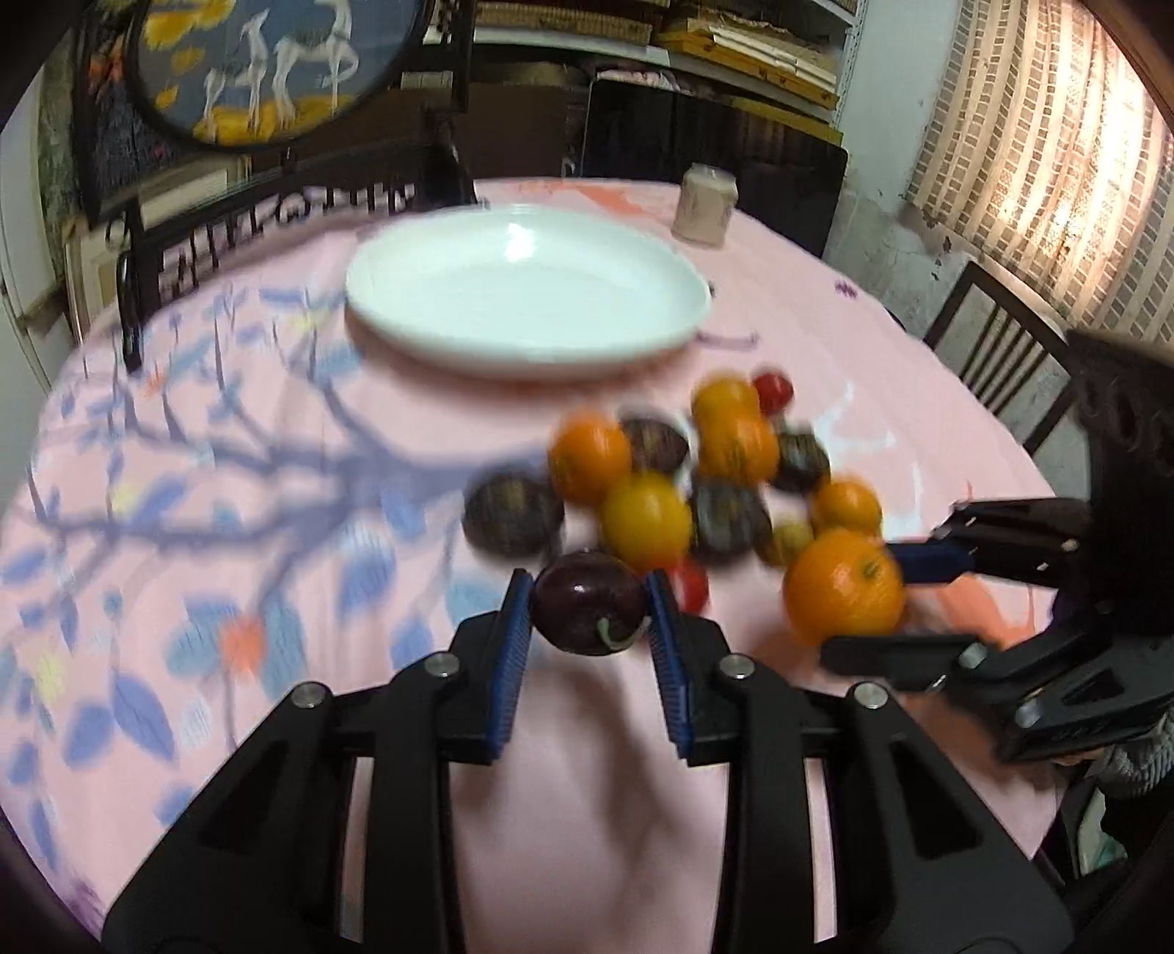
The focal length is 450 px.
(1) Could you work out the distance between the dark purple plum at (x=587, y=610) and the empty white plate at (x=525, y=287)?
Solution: 27.7 centimetres.
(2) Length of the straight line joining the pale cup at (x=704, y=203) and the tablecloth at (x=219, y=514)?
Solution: 51.1 centimetres.
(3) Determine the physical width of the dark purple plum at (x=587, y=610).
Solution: 3.0 centimetres.
